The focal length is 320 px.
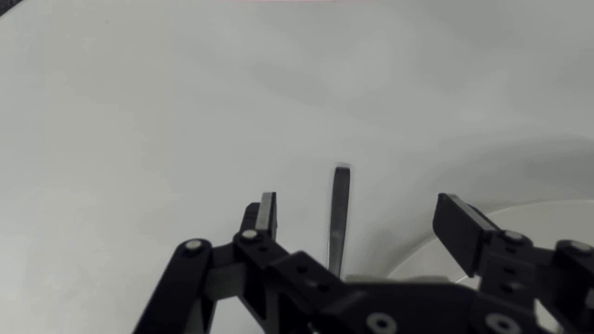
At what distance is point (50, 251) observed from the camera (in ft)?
0.817

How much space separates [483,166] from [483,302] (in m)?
0.156

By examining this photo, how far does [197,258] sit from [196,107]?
0.134m

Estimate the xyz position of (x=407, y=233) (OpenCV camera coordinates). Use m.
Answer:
(0.081, 0.047, 0.222)

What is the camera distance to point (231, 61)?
0.669 ft

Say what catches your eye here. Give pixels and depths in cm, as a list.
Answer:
- thin metal utensil handle (340, 204): 22.1 cm
- white plate (566, 217): 20.3 cm

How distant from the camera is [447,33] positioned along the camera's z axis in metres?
0.191

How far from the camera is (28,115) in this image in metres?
0.224

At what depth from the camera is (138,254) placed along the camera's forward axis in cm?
24.3

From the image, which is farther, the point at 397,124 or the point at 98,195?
the point at 98,195

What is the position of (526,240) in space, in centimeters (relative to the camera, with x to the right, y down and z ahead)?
(8.3, 2.7, 11.3)

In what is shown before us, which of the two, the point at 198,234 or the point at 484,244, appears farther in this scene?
the point at 198,234

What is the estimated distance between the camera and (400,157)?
0.210m

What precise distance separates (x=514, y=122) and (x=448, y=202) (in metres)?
0.097

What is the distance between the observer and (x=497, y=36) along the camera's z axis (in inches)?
7.45

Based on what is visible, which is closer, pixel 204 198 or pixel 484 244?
pixel 484 244

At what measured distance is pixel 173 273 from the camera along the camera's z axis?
9.5cm

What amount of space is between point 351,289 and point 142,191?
0.193 metres
